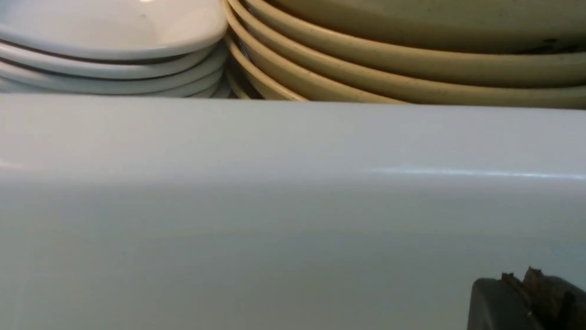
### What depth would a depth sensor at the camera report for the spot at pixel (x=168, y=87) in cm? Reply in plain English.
Around 24.0 cm.

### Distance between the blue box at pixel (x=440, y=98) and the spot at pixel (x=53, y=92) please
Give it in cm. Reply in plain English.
This image doesn't seem to have a blue box in it.

